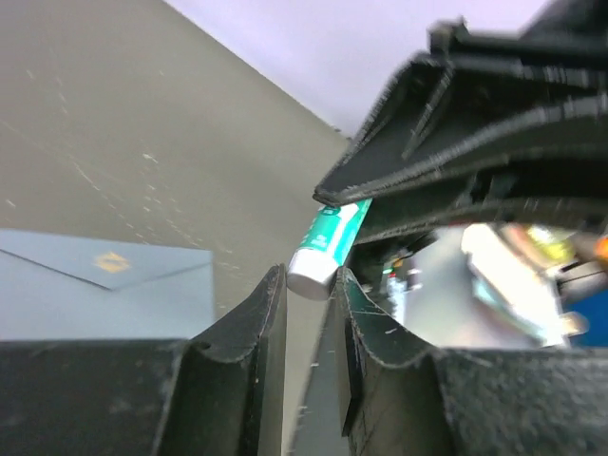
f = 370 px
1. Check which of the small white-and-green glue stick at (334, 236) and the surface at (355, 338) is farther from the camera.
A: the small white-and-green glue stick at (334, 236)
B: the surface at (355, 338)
A
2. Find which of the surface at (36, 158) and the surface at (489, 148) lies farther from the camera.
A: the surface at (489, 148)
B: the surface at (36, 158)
B
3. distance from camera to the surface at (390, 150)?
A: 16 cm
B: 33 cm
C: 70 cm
A
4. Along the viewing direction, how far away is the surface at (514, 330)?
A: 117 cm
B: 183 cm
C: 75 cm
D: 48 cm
C
